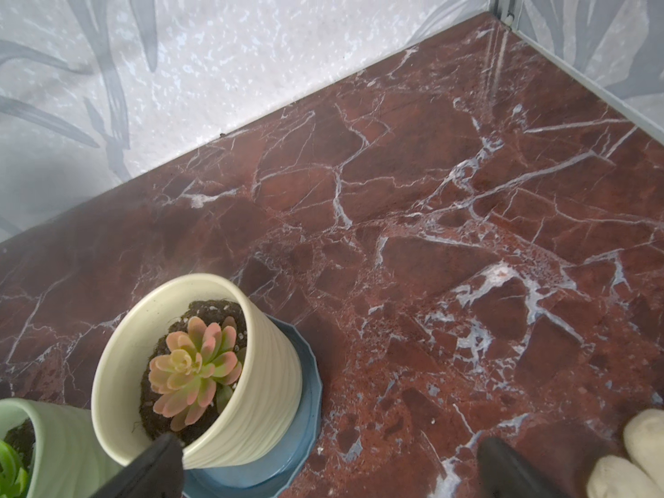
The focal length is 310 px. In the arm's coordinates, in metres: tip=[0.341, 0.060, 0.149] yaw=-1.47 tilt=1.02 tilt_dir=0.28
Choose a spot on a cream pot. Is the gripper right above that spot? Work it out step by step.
Cream pot: at (267, 377)
Going straight down, the gripper lands at: (388, 456)
Error right in the image ≈ -0.057 m
Error up in the image ≈ 0.037 m
Image right, in the arm's axes = (cos(yaw), sin(yaw)) = (cos(-1.47), sin(-1.47)) = (0.101, -0.995)
Image up, in the arm's axes = (-sin(yaw), cos(yaw)) = (0.995, 0.101)
Move = error right × image right + error up × image up = -0.057 × (0.101, -0.995) + 0.037 × (0.995, 0.101) = (0.031, 0.060) m
New position = tip + move = (0.341, 0.060) + (0.031, 0.060) = (0.372, 0.120) m
Length of the move = √(0.031² + 0.060²) = 0.068 m
Lined up (within 0.02 m)? 0.068 ≥ 0.02, so no
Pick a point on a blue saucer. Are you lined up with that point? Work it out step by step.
Blue saucer: at (253, 484)
Going straight down, the gripper lands at: (388, 456)
Error right in the image ≈ -0.098 m
Error up in the image ≈ -0.017 m
Image right, in the arm's axes = (cos(yaw), sin(yaw)) = (cos(-1.47), sin(-1.47)) = (0.101, -0.995)
Image up, in the arm's axes = (-sin(yaw), cos(yaw)) = (0.995, 0.101)
Move = error right × image right + error up × image up = -0.098 × (0.101, -0.995) + (-0.017) × (0.995, 0.101) = (-0.027, 0.096) m
New position = tip + move = (0.341, 0.060) + (-0.027, 0.096) = (0.314, 0.156) m
Length of the move = √((-0.027)² + 0.096²) = 0.100 m
Lined up (within 0.02 m)? 0.100 ≥ 0.02, so no
